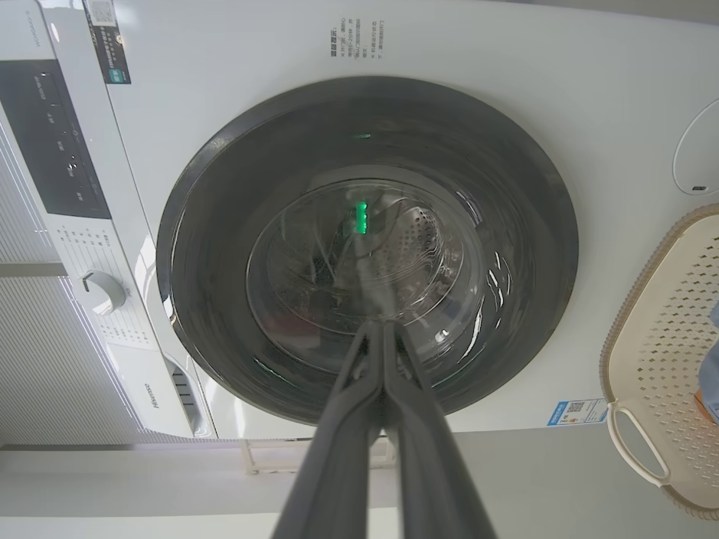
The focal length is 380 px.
Q1. For this image, determine the depth of the spot at pixel column 157, row 348. (Unit: meters)
A1. Around 0.50 m.

Q2. What's the range from the camera to the spot at pixel column 336, row 96? (Unit: meters)
A2. Roughly 0.30 m.

Q3. For this photo, is the spot at pixel column 563, row 136 or the spot at pixel column 292, row 94 closer to the camera?
A3. It's the spot at pixel column 292, row 94.

Q4. i need the depth for the spot at pixel column 112, row 317
(Unit: meters)
A4. 0.47 m from the camera.

Q5. Which one is less deep in the scene, the spot at pixel column 345, row 50 or the spot at pixel column 591, row 334?
A5. The spot at pixel column 345, row 50, by the look of it.

Q6. Distance, the spot at pixel column 112, row 317 to the spot at pixel column 292, row 94? (Unit: meters)
A6. They're about 0.36 m apart.

